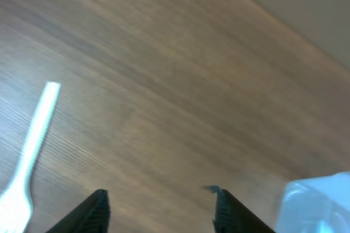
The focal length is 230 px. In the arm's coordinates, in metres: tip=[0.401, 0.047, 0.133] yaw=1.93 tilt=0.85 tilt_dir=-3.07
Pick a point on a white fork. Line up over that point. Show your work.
White fork: pixel (27, 168)
Going straight down, the gripper lands at: (116, 200)
Gap right in the image ≈ -0.081 m
Gap up in the image ≈ 0.026 m
Image right, in the arm's axes = (cos(yaw), sin(yaw)) = (cos(1.93), sin(1.93)) = (-0.352, 0.936)
Image up, in the arm's axes = (-sin(yaw), cos(yaw)) = (-0.936, -0.352)
Move = gap right × image right + gap up × image up = -0.081 × (-0.352, 0.936) + 0.026 × (-0.936, -0.352) = (0.004, -0.085) m
New position = tip + move = (0.401, 0.047) + (0.004, -0.085) = (0.405, -0.038) m
Length of the move = √(0.004² + (-0.085)²) = 0.085 m
Lined up before moving (within 0.02 m)? 0.085 ≥ 0.02, so no
